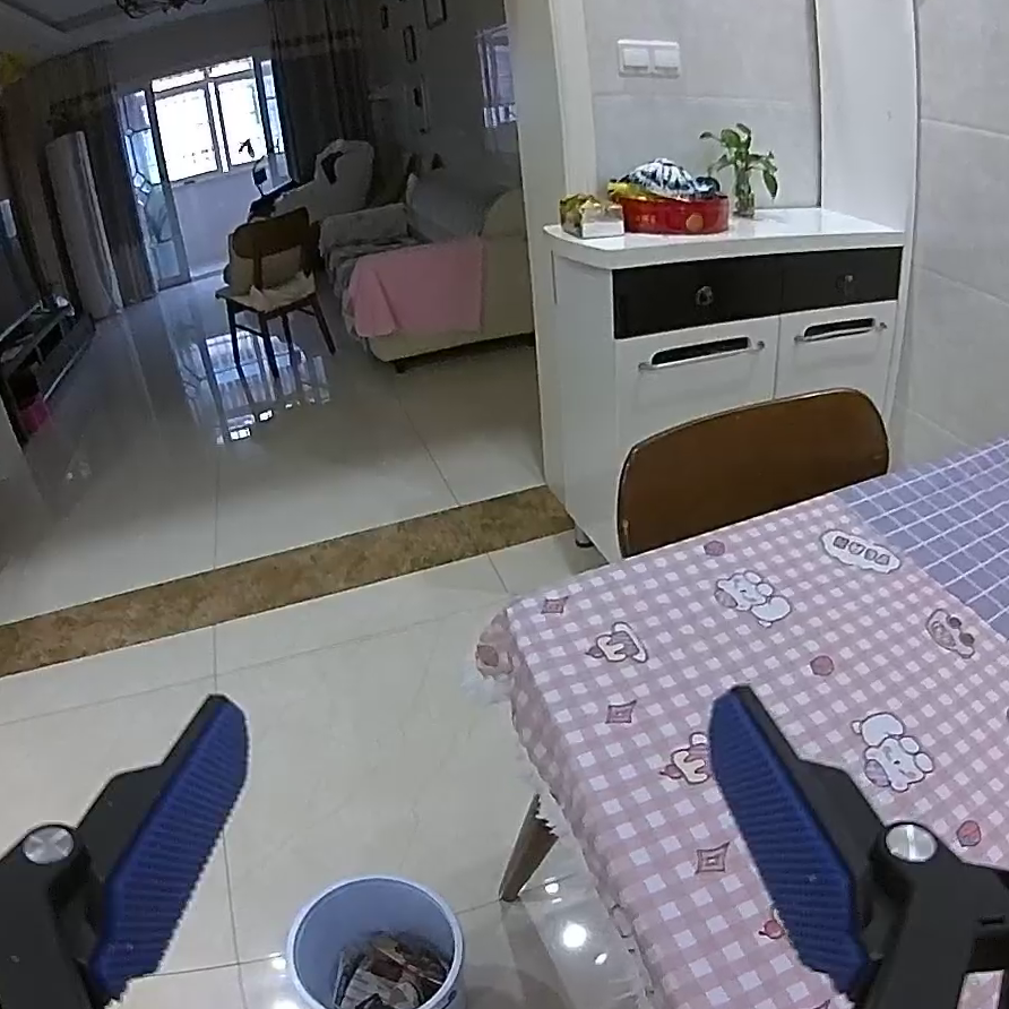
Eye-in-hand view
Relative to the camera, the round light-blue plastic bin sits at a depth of 0.93 m.
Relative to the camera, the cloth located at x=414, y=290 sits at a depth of 2.96 m.
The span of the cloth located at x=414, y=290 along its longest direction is 0.63 m.
